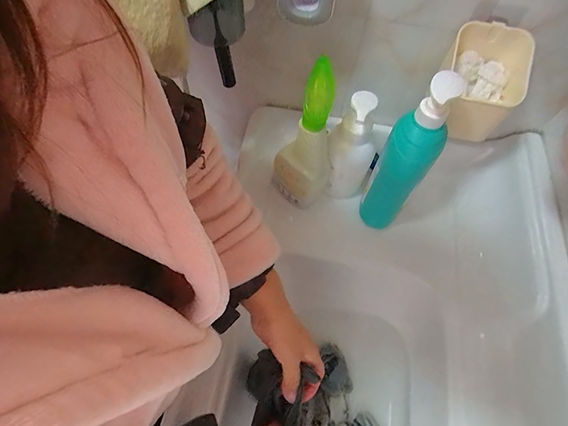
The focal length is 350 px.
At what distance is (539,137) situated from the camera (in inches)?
22.60

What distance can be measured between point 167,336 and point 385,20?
19.07 inches

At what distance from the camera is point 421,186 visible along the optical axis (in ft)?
2.034

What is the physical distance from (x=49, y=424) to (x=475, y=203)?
2.041ft

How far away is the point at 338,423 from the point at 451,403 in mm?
170

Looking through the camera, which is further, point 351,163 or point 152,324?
point 351,163

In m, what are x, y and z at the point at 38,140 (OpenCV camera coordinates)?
(-0.109, -0.032, 0.154)

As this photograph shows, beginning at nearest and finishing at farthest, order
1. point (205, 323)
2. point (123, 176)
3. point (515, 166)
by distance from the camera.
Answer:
1. point (123, 176)
2. point (205, 323)
3. point (515, 166)

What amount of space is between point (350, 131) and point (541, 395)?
1.377ft

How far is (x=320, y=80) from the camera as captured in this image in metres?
0.406

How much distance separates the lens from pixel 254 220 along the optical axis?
38.8 centimetres

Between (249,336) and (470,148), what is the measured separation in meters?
0.508

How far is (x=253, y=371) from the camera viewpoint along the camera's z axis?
1.660 feet

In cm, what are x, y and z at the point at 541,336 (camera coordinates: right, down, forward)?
(33.9, 16.3, 45.8)

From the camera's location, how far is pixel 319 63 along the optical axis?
41.4cm

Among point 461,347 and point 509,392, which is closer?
point 509,392

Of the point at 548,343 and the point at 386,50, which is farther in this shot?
the point at 386,50

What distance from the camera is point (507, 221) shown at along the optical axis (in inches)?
21.87

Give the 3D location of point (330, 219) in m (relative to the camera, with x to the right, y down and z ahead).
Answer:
(0.081, 0.011, 0.611)

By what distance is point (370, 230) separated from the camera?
0.598m

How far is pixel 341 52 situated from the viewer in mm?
556

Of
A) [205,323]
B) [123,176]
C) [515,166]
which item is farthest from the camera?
[515,166]

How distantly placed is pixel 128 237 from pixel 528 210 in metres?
0.590
